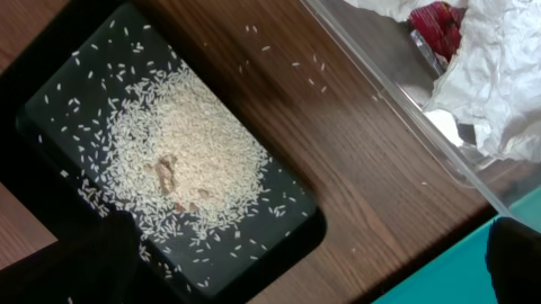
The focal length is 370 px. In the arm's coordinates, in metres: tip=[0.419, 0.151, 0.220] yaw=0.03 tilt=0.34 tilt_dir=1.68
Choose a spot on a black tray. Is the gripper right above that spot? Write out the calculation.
Black tray: pixel (14, 139)
Where the gripper would land: (320, 111)
Offset right in the image ≈ -0.279 m
Offset up in the image ≈ -0.031 m
Image right, in the arm's axes = (cos(yaw), sin(yaw)) = (cos(0.03), sin(0.03)) = (1.000, 0.030)
Image up, in the arm's axes = (-sin(yaw), cos(yaw)) = (-0.030, 1.000)
Move = offset right × image right + offset up × image up = -0.279 × (1.000, 0.030) + (-0.031) × (-0.030, 1.000) = (-0.278, -0.039) m
New position = tip + move = (0.419, 0.151) + (-0.278, -0.039) = (0.141, 0.112) m
Distance to move = √((-0.278)² + (-0.039)²) = 0.281 m
Lined up (within 0.02 m)? 0.281 ≥ 0.02, so no
